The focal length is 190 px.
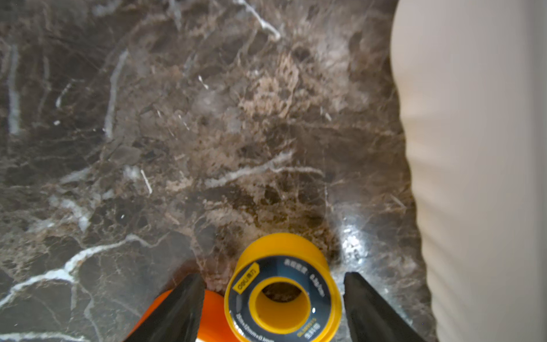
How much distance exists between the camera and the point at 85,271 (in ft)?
0.383

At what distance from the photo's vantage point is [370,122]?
9.2 centimetres

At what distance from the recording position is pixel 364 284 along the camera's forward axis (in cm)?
8.2

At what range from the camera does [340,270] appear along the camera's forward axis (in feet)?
0.352

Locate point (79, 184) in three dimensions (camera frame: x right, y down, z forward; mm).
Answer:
(-107, 7, 106)

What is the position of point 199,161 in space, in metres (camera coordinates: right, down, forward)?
(-0.038, -0.004, 0.100)

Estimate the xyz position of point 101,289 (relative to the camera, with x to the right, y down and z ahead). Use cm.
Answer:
(-10.6, 6.8, 11.9)

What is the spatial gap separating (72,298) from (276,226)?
138mm

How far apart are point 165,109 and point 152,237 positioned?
0.221 ft

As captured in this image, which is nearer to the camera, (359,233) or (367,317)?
(367,317)

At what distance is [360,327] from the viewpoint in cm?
8.0

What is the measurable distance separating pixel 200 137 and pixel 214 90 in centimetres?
2.3

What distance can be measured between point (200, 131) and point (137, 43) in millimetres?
47

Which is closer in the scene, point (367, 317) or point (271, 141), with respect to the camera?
point (367, 317)

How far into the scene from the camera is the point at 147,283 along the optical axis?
116 millimetres

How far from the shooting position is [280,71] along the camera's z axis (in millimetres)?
90

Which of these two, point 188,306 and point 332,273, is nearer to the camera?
point 188,306

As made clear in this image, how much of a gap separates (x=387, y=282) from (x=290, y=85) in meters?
0.111

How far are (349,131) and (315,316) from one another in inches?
3.28

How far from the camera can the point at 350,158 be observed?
96 millimetres

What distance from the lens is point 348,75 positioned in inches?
3.48
